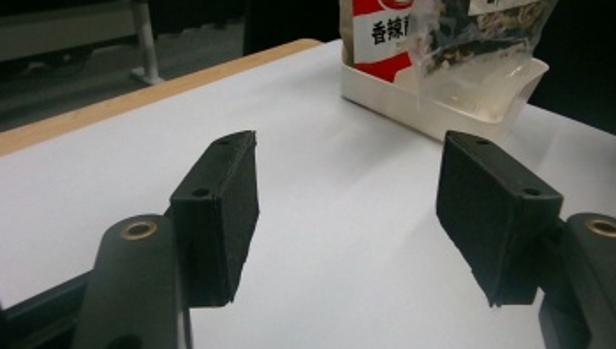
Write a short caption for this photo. Robot gripper facing packaged food on a table
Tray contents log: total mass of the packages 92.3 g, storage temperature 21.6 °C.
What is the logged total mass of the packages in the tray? The logged total mass of the packages is 92.3 g.
How far is the tray at [400, 99] from me, looking through this camera? Close to 0.464 metres.
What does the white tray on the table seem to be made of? Plastic
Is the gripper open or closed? Open
